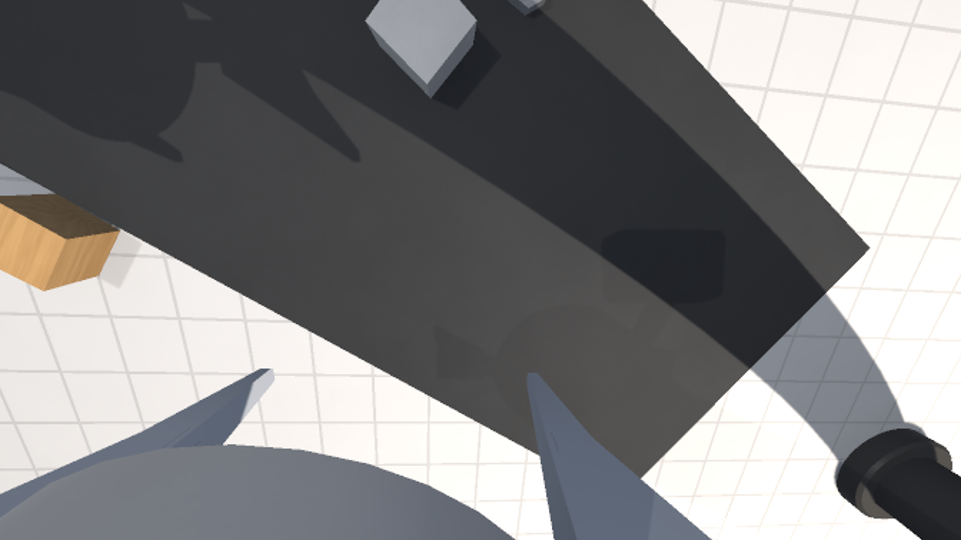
* **sideways alignment to the cube at (422, 25):** right 0.1 inches
* **sideways alignment to the block at (43, 239):** left 7.7 inches
* **sideways alignment to point (628, 249):** right 5.1 inches
